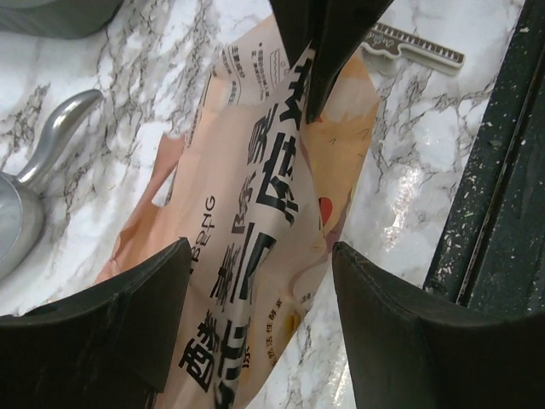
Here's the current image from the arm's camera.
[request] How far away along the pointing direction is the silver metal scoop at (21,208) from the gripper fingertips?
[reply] Approx. 7.9 centimeters.
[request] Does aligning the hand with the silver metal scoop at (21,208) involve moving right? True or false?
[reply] False.
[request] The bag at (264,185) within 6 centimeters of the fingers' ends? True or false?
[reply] True.
